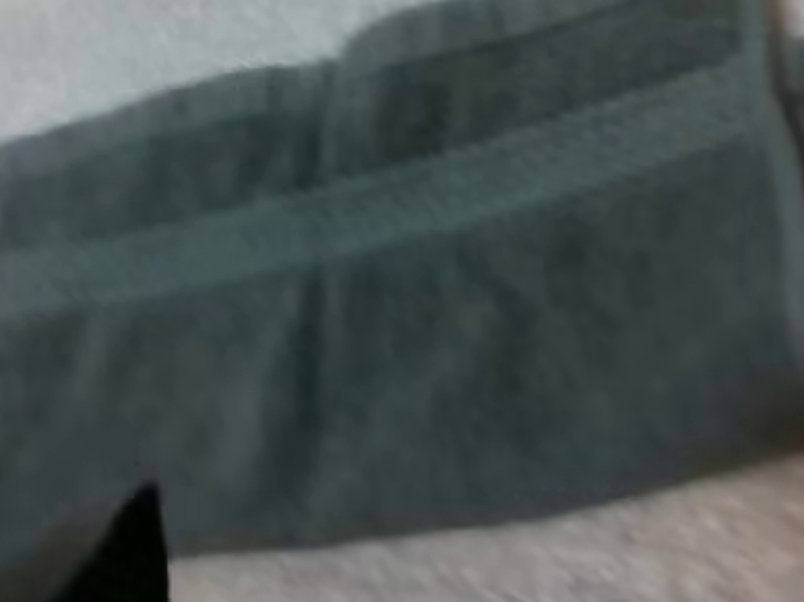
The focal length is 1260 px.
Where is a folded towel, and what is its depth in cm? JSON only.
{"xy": [393, 307], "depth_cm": 37.1}
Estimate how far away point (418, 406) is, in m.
0.359
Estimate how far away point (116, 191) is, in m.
0.430
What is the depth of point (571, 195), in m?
0.355
